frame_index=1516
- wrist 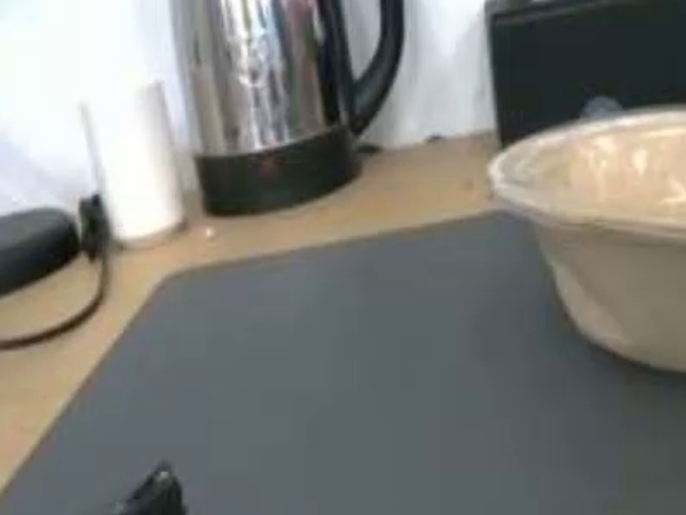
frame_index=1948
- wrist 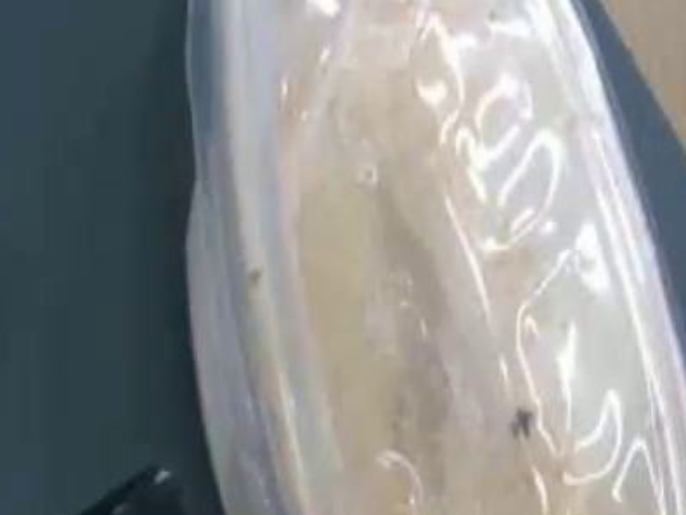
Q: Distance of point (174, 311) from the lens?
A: approximately 192mm
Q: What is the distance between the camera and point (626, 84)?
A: approximately 391mm
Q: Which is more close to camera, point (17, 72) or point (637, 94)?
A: point (17, 72)
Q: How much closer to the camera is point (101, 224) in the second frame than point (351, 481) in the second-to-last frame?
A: 139mm
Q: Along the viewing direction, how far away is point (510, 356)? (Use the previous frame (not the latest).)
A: approximately 381mm
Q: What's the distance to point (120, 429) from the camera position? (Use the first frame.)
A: approximately 411mm
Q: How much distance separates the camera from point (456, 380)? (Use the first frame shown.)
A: approximately 373mm
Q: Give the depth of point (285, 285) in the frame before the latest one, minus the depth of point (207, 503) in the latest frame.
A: 352mm
